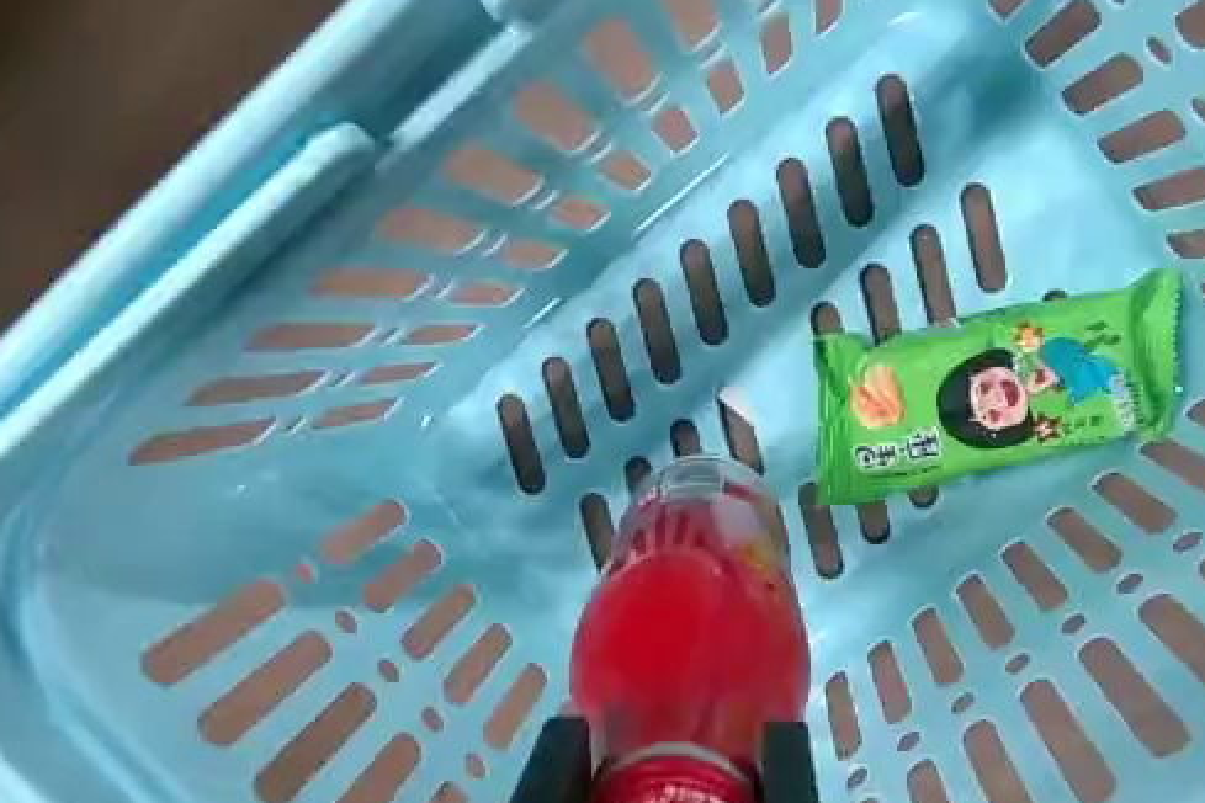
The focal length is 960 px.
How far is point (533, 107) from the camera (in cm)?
20.0
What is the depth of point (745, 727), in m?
0.153
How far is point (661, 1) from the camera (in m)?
0.197
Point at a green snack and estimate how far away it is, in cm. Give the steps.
Position in the image: (1021, 383)
Opposite edges: (818, 423), (1176, 354)
Span in the image = √((1176 - 818)² + (423 - 354)²) = 365 px
Real span ≈ 11.8 cm
Depth = focal length · real span / span in the image = 960 · 11.8 / 365 = 31.0 cm
